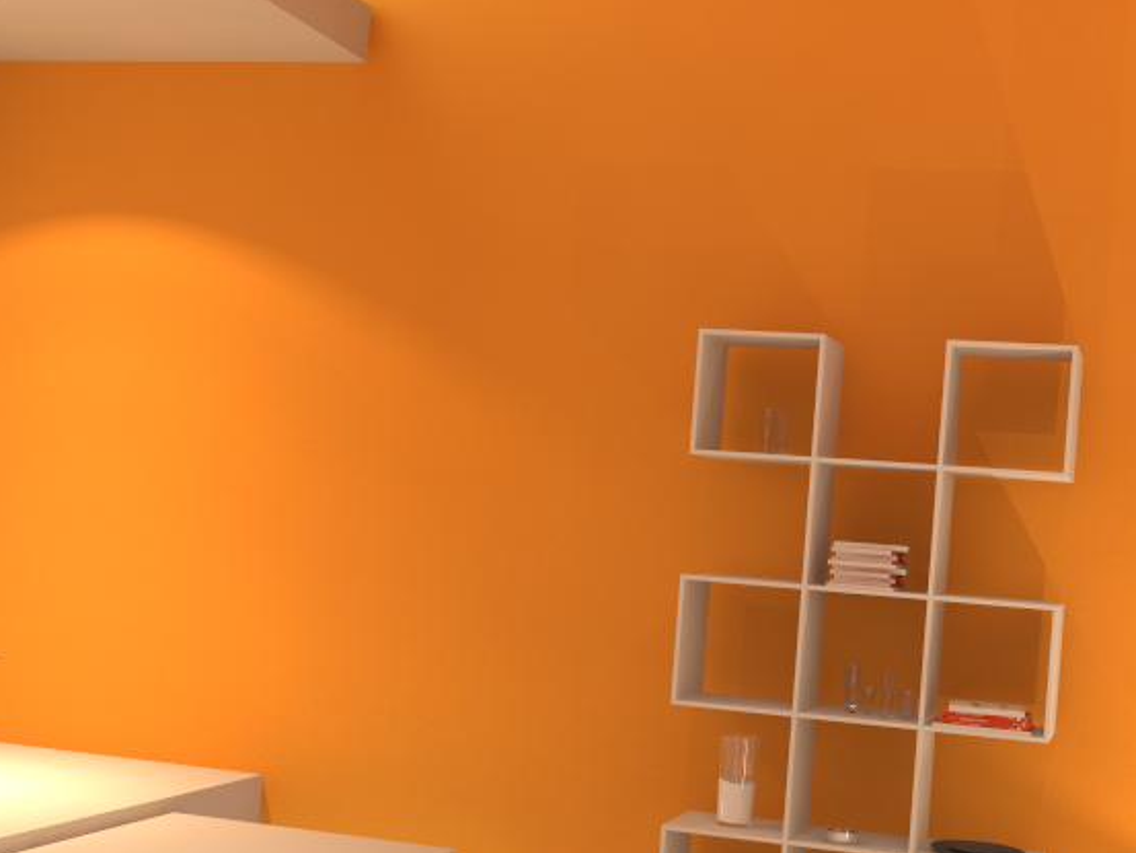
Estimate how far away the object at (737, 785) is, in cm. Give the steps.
Edges: (740, 734), (734, 825)
True size: about 29.4 cm
Size in the image = sqrt((740 - 734)^2 + (825 - 734)^2) = 91 px
Focal length: about 1820 px
Depth = focal length * true size / size in the image = 1820 * 29.4 / 91 = 588.0 cm
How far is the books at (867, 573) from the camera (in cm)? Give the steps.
Edges: (829, 571), (906, 576)
True size: about 24.5 cm
Size in the image = sqrt((906 - 829)^2 + (576 - 571)^2) = 77 px
Depth = focal length * true size / size in the image = 1820 * 24.5 / 77 = 579.1 cm
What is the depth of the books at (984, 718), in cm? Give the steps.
Edges: (941, 713), (1031, 721)
True size: about 27.9 cm
Size in the image = sqrt((1031 - 941)^2 + (721 - 713)^2) = 90 px
Depth = focal length * true size / size in the image = 1820 * 27.9 / 90 = 564.2 cm
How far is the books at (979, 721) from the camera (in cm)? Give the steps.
Edges: (939, 717), (1032, 724)
True size: about 28.8 cm
Size in the image = sqrt((1032 - 939)^2 + (724 - 717)^2) = 93 px
Depth = focal length * true size / size in the image = 1820 * 28.8 / 93 = 563.6 cm
